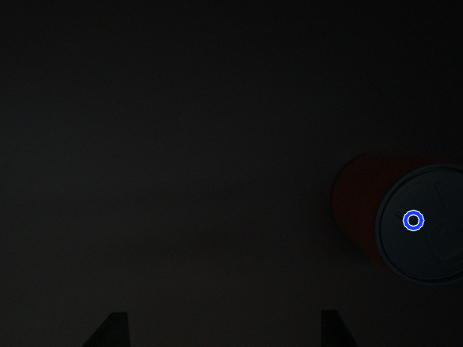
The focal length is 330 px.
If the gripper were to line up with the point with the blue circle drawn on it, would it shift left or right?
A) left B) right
B
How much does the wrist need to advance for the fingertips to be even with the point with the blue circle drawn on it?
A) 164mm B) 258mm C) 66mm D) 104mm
B
